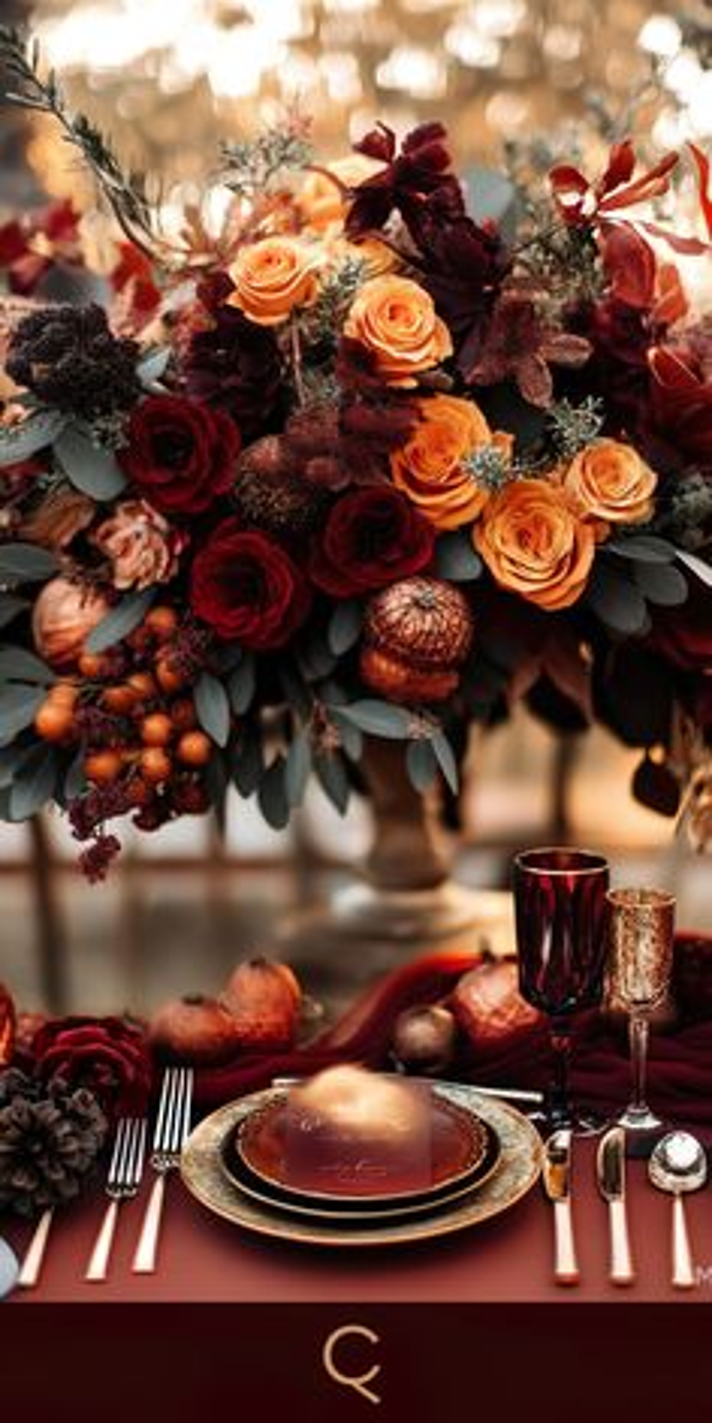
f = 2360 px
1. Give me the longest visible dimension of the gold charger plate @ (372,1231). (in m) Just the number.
0.29
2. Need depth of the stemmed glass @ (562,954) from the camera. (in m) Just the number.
2.04
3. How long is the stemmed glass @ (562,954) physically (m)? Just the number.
0.24
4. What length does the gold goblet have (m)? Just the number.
0.21
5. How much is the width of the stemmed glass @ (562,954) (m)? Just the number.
0.07
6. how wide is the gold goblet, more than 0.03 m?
yes
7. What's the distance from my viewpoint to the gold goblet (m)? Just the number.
2.05
